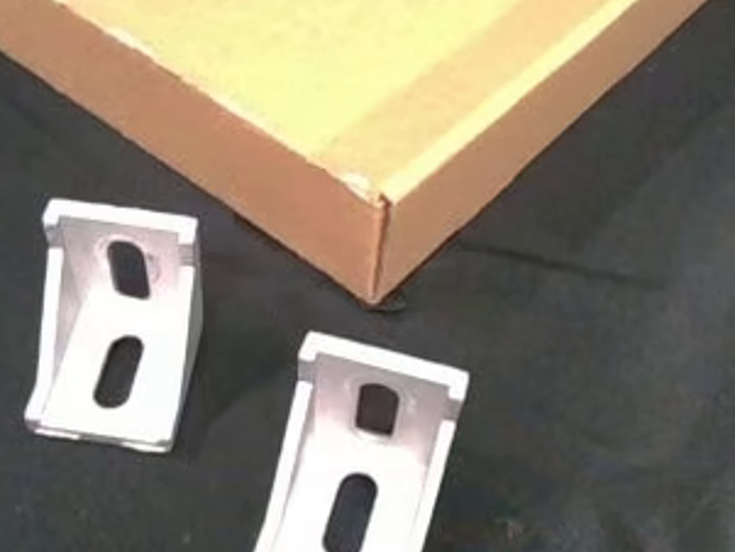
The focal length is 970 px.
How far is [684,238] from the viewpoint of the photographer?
289 millimetres

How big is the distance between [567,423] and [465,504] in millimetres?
36

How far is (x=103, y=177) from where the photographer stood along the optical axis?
0.925 feet

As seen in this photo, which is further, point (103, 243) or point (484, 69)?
point (484, 69)

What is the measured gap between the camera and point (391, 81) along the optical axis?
1.042 feet

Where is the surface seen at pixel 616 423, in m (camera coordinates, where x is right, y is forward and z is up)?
(0.063, 0.244, -0.038)

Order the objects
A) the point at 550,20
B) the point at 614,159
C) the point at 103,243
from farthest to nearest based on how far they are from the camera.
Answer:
the point at 550,20 > the point at 614,159 > the point at 103,243

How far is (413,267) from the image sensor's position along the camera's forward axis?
0.269 meters

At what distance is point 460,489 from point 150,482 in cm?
7.3

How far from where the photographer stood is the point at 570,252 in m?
0.281

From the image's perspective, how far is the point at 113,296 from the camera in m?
0.238

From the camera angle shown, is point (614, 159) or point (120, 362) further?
point (614, 159)

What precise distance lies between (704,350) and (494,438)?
6.7cm

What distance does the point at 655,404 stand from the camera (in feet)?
0.818

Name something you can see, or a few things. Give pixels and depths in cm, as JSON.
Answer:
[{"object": "box", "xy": [157, 59], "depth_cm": 25.6}]

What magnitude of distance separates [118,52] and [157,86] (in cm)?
1.5

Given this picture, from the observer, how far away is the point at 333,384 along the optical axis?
8.20 inches

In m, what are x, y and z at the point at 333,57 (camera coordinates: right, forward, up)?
(-0.012, 0.323, 0.072)
